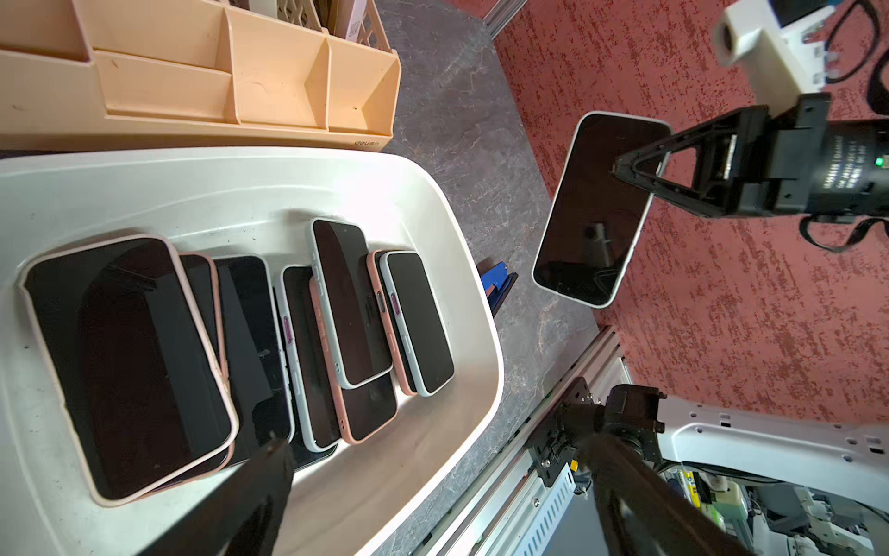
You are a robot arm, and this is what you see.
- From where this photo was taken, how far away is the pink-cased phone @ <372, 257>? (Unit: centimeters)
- 33.0 cm
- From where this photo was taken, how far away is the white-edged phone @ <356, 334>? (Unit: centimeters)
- 29.3 cm
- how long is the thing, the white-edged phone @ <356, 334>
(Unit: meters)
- 0.150 m
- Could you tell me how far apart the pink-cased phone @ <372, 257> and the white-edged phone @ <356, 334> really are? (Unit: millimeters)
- 79 mm
